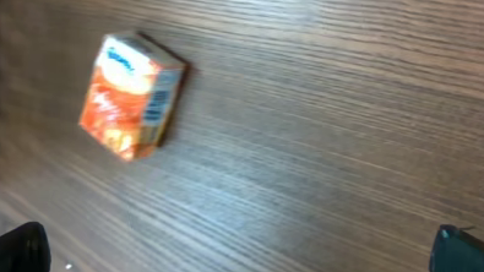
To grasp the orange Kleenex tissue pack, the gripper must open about 5.4 cm.
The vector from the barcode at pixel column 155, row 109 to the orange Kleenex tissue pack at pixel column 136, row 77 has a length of 2.5 cm.
